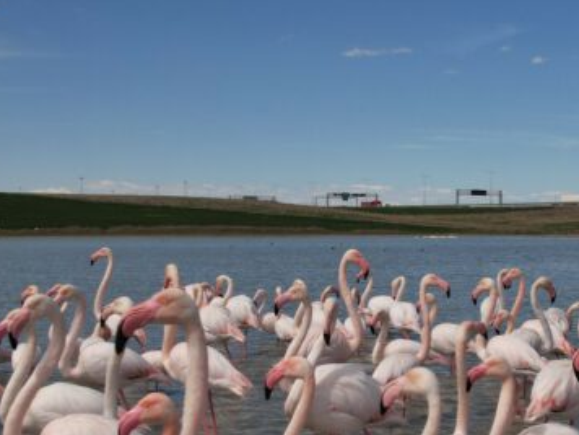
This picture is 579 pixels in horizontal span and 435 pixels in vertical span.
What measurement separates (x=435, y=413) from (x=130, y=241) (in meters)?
62.3

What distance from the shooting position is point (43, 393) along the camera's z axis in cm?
942

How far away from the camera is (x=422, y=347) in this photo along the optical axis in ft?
41.8

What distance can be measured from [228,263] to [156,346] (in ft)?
82.9

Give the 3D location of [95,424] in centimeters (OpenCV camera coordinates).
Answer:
(-143, 152, 731)

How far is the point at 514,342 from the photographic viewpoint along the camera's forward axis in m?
12.6

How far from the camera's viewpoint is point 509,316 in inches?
627

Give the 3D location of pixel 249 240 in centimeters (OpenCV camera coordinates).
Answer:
(-282, 170, 7107)

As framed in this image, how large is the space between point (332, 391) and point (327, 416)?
0.23m

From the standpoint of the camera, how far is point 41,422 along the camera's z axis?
9.28m

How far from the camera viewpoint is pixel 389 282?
34597mm

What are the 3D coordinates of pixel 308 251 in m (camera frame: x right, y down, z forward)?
(0.99, 1.91, 54.54)

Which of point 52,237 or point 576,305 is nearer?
point 576,305

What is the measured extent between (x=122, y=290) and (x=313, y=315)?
15247mm

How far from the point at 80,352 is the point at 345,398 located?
15.0 feet

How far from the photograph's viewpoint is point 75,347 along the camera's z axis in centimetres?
1185

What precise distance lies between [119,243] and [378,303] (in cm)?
4924

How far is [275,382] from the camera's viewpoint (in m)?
7.01

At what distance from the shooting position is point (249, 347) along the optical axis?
18807 mm
